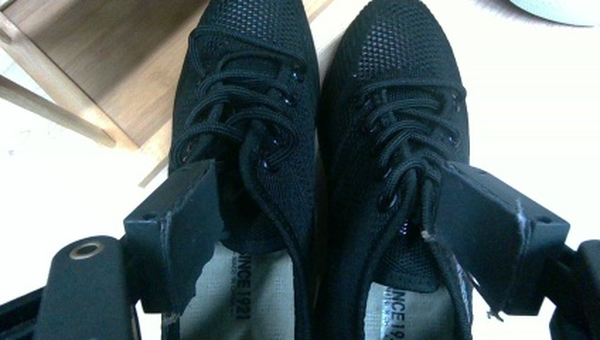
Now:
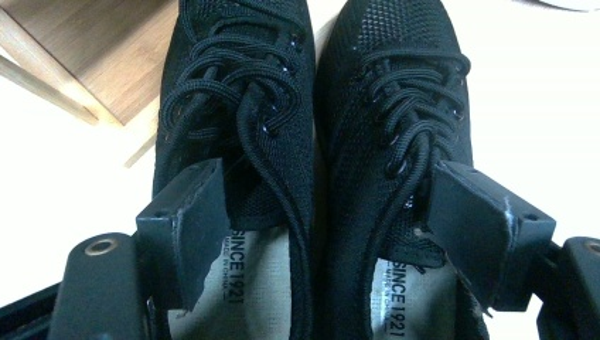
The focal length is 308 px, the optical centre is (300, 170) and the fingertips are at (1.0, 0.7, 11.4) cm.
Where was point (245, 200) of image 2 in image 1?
[249, 227]
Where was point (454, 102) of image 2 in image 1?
[450, 130]
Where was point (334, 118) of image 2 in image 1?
[335, 142]
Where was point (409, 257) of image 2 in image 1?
[403, 282]
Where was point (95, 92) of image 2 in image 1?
[113, 116]
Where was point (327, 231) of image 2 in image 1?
[328, 252]
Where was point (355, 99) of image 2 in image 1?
[354, 127]
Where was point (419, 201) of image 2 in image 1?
[413, 228]
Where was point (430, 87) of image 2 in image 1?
[426, 116]
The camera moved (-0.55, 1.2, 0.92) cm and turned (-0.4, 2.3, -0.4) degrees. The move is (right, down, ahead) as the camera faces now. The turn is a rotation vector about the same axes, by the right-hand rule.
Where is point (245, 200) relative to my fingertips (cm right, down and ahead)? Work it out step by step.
Match in image 1: (249, 227)
Lens distortion: small
With the camera's turn undone = (249, 227) rotated by (0.4, -2.3, 0.4) degrees = (236, 225)
Disparity in y = 225 − 200 = 25 px
Pixels from centre = 225 − 170 = 55 px
Depth = (focal length × move down − pixels from centre × move ahead) ÷ disparity = (308 × 1.2 − 55 × 0.92) ÷ 25 = (369.6 − 50.6) ÷ 25 = 319 ÷ 25 = 12.8 cm
Right of the camera = (x − centre x) × depth ÷ focal length = (245 − 300) × 12.8 ÷ 308 = -2.3 cm
Down from the camera = (y − centre y) × depth ÷ focal length = (200 − 170) × 12.8 ÷ 308 = 1.2 cm
Offset = (right, down, depth) − fingertips = (-2.3, 1.2, 12.8) − (1.0, 0.7, 11.4) = (-3.3, 0.5, 1.4) cm
Between the fingers? maybe
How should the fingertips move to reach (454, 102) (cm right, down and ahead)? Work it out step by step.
Match in image 1: (450, 130)
Lens distortion: small
With the camera's turn undone = (450, 130) rotated by (0.4, -2.3, 0.4) degrees = (435, 130)
Disparity in y = 130 − 102 = 28 px
Pixels from centre = 130 − 170 = -40 px
Depth = (focal length × move down − pixels from centre × move ahead) ÷ disparity = (308 × 1.2 − (-40) × 0.92) ÷ 28 = (369.6 − (-36.8)) ÷ 28 = 406.4 ÷ 28 = 14.5 cm
Right of the camera = (x − centre x) × depth ÷ focal length = (454 − 300) × 14.5 ÷ 308 = 7.2 cm
Down from the camera = (y − centre y) × depth ÷ focal length = (102 − 170) × 14.5 ÷ 308 = -3.2 cm
Offset = (right, down, depth) − fingertips = (7.2, -3.2, 14.5) − (1.0, 0.7, 11.4) = (6.2, -3.9, 3.1) cm
Between the fingers? no
